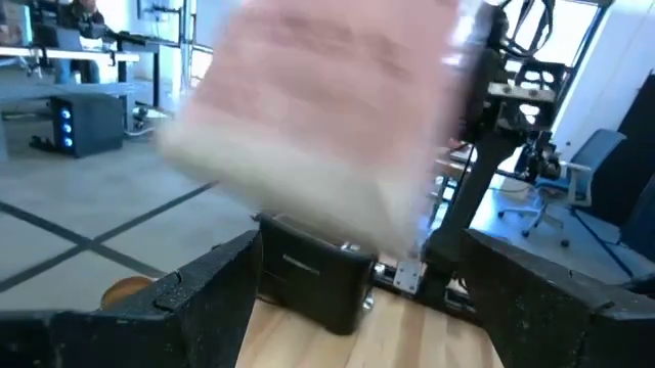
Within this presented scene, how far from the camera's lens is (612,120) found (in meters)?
3.80

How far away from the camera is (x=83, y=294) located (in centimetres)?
159.2

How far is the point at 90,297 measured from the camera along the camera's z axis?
1581 millimetres

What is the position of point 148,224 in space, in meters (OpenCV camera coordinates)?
(-1.233, 0.251, 2.236)

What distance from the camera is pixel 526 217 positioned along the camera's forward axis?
12.605ft

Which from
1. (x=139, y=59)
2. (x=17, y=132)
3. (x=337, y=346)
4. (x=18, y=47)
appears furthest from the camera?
(x=139, y=59)

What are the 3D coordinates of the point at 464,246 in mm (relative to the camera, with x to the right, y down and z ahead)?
(42, 19, 103)

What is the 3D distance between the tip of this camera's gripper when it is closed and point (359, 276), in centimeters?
46.4

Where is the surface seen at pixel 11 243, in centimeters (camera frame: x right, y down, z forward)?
(-176.4, 31.2, 181.7)

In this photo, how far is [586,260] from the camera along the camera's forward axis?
3146 mm

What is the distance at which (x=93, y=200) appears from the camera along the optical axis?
92.78 inches

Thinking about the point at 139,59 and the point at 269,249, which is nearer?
the point at 269,249

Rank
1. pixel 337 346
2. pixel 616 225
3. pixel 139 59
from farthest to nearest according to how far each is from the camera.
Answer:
1. pixel 616 225
2. pixel 139 59
3. pixel 337 346

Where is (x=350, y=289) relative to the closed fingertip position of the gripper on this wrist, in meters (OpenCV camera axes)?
(0.024, 0.154, 0.450)

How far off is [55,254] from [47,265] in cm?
10.4

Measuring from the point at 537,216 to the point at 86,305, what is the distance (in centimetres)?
404.0

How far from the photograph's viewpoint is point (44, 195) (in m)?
2.28

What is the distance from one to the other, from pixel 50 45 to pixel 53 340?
11.727ft

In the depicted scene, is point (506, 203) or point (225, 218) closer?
point (225, 218)

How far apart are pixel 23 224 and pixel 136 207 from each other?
617 millimetres

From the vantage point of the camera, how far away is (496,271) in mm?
85

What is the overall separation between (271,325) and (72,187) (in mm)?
2631

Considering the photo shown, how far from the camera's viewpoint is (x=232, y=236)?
2.31 metres

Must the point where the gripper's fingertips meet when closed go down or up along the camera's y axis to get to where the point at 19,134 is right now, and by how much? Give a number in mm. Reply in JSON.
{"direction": "up", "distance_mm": 506}

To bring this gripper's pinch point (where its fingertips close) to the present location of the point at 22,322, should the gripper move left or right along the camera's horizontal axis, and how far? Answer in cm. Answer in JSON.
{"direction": "left", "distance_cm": 4.3}

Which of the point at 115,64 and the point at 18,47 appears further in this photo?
the point at 115,64

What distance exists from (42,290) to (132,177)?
1395mm
